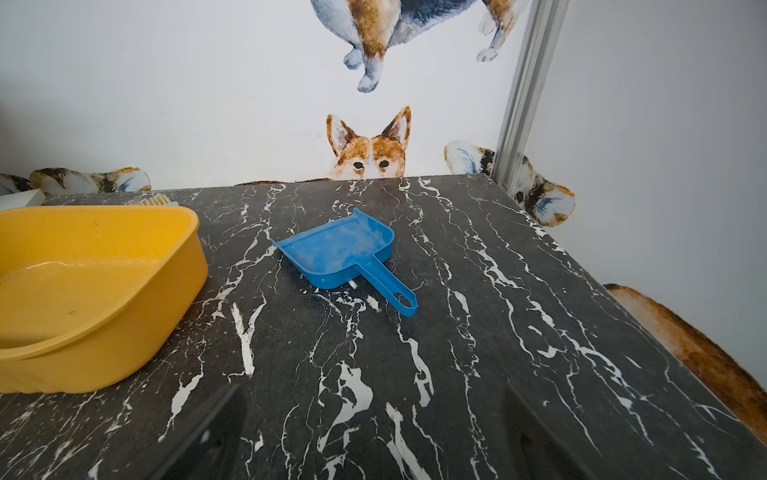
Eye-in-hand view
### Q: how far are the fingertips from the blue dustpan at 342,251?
0.228 metres.

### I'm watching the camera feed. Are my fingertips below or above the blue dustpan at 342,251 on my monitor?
Below.

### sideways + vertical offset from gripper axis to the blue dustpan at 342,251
0.038 metres left; 0.062 metres down.

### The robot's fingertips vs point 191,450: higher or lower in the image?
Higher.

